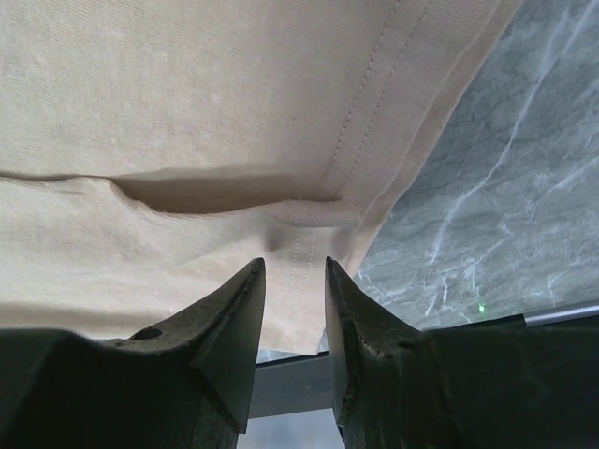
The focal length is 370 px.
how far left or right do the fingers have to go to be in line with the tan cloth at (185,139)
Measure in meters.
Centering the tool tip on the tan cloth at (185,139) calls for a sideways translation of 0.034 meters left.
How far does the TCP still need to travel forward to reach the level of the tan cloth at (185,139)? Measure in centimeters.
In the pointing direction, the distance still to close between the jaws and the tan cloth at (185,139) is 1.6 centimeters.
